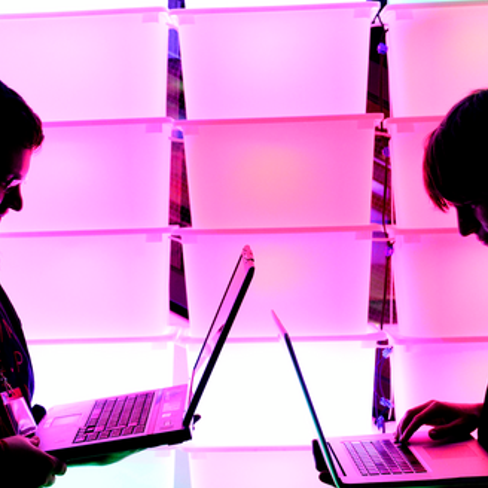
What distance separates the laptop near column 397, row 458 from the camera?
138cm

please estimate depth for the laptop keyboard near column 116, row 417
147cm

